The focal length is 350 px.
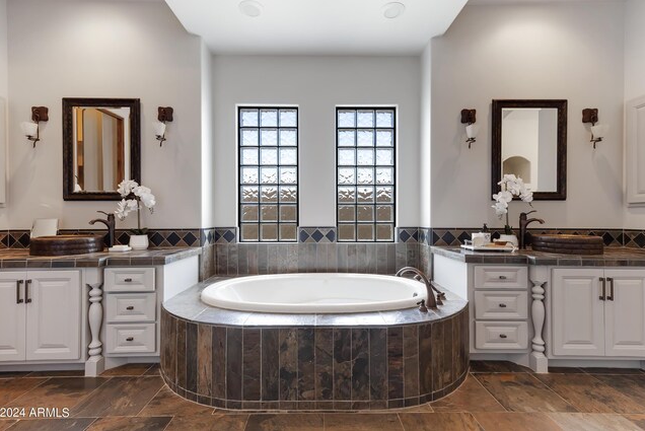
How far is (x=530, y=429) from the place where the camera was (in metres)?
1.78

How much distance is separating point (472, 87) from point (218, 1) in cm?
218

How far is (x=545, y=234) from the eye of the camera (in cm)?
304

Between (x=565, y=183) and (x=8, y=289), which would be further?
(x=565, y=183)

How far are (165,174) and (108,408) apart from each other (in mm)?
1814

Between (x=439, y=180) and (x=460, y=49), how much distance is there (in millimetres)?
1163

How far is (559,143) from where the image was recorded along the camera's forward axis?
10.1 feet

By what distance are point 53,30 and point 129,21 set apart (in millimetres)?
645

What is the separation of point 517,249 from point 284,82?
2.52 m

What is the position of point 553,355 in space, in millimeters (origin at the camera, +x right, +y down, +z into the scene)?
(1571, 953, 2411)

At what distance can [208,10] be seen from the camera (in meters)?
2.72

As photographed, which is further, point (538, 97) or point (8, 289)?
point (538, 97)

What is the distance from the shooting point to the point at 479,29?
310 cm

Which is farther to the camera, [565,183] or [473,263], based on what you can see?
[565,183]

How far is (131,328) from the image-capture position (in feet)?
7.97

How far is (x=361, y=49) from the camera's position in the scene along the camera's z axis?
3.27m

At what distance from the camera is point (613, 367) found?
2479mm

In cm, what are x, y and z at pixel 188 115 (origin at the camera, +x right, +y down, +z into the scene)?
(-116, -87, 307)

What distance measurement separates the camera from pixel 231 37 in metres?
3.08

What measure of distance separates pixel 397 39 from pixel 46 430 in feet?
11.8

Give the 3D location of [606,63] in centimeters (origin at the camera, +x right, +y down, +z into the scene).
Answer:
(247, -132, 308)
